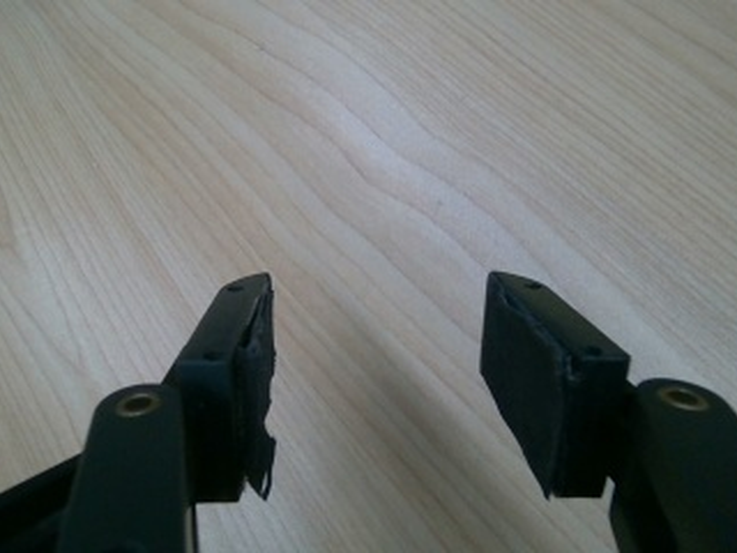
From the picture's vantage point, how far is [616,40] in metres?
0.180

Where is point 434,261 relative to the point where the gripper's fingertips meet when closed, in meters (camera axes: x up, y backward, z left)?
(0.011, -0.043, -0.018)

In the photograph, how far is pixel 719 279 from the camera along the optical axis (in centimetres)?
15.1

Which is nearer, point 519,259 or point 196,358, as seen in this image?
point 196,358

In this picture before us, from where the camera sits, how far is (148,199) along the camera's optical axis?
0.165m

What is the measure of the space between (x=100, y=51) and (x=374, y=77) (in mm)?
107

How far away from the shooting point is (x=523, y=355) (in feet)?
0.273

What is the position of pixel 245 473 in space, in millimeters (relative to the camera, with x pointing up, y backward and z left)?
(-29, -74, 19)

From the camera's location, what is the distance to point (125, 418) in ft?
0.201

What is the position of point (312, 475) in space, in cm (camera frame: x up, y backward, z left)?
(-5.4, -13.6, 1.6)

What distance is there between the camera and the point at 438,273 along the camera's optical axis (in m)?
0.154

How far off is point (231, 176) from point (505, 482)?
0.411 ft

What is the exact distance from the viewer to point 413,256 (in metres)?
0.156

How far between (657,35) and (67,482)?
0.214 meters

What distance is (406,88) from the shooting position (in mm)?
176

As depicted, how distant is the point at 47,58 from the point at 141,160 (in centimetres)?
6.6

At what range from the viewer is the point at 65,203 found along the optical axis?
0.542ft

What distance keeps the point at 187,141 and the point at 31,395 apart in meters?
0.096

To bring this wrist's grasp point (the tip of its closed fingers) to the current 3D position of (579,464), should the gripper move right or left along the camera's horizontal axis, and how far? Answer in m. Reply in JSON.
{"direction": "right", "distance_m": 0.029}

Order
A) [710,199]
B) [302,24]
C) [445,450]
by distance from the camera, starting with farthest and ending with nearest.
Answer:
[302,24]
[710,199]
[445,450]

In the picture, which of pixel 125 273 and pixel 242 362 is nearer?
pixel 242 362

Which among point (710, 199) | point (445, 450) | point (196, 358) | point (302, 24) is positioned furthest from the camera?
point (302, 24)

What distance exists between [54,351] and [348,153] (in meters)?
0.113

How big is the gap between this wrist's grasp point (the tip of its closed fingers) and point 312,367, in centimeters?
4.3

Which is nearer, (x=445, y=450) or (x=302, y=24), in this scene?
(x=445, y=450)

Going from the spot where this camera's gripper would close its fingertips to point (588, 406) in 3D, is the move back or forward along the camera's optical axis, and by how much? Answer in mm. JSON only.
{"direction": "back", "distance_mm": 42}

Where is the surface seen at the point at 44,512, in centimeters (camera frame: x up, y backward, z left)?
(-2.9, -5.9, 4.0)
